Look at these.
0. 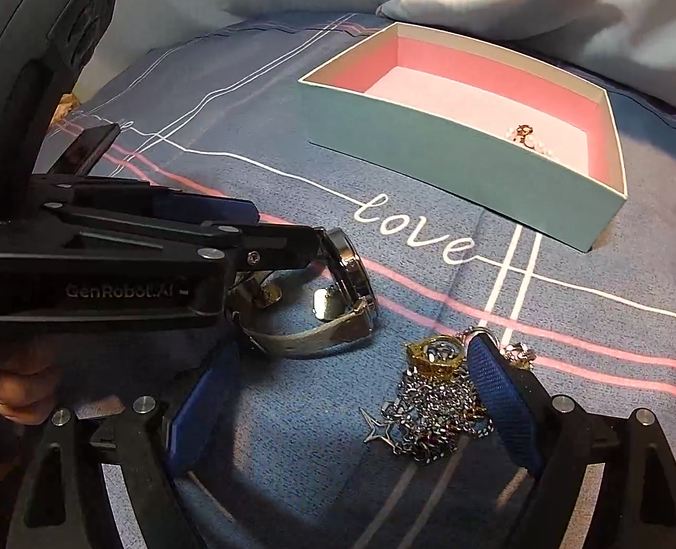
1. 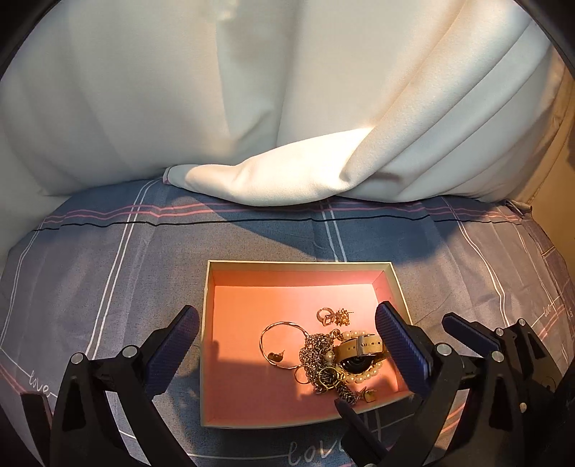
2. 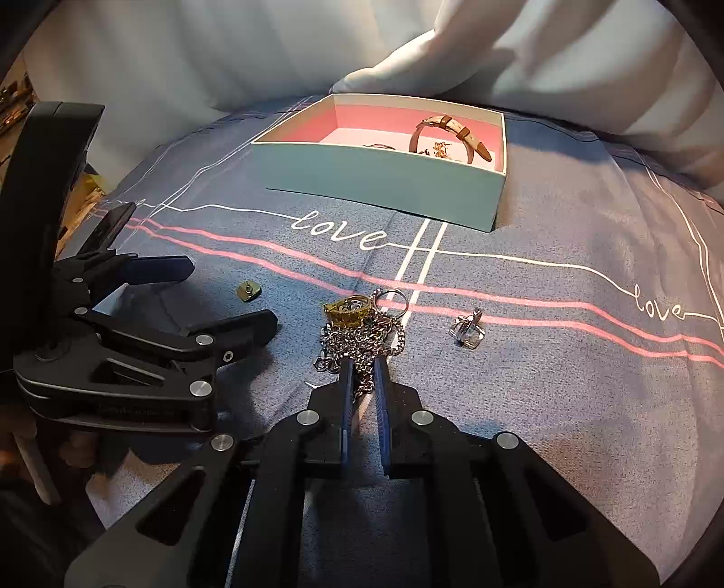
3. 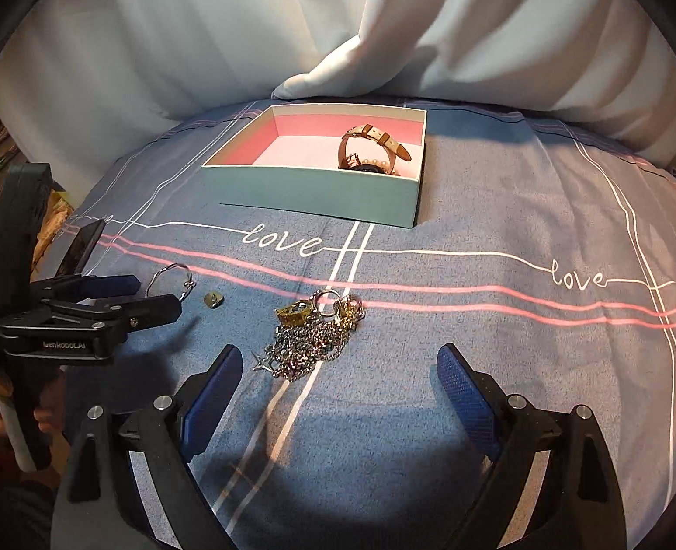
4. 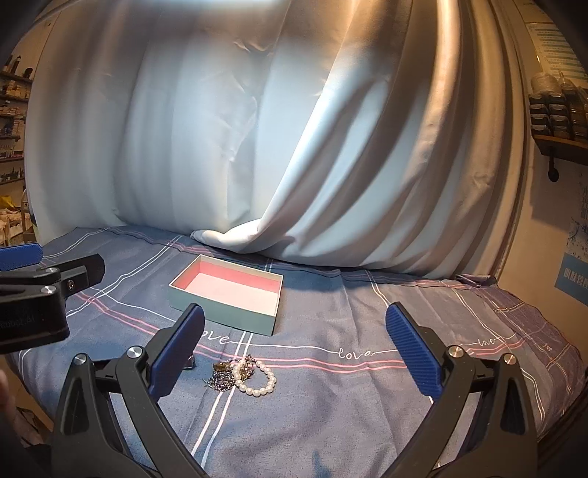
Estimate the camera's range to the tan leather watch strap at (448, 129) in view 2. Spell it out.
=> one hundred seventy-six millimetres
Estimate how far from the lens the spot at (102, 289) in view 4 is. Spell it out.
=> three hundred thirty-six millimetres
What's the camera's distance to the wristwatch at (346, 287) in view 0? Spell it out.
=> one hundred twenty-eight millimetres
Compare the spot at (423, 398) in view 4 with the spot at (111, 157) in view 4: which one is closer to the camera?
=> the spot at (423, 398) in view 4
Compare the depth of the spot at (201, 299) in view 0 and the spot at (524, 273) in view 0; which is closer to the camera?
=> the spot at (201, 299) in view 0
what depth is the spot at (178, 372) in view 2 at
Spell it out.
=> seventy-four millimetres
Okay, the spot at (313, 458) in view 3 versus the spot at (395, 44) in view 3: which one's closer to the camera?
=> the spot at (313, 458) in view 3
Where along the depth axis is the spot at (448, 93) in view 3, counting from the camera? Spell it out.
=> three hundred twelve millimetres
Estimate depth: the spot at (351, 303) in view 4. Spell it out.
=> four hundred ninety-nine millimetres
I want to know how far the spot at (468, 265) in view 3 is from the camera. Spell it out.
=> one hundred seventy-four millimetres
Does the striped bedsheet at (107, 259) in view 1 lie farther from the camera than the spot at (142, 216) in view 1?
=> no
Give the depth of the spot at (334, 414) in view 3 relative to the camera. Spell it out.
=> one hundred twenty-eight millimetres
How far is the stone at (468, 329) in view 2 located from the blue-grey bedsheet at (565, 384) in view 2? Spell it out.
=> fifty-eight millimetres
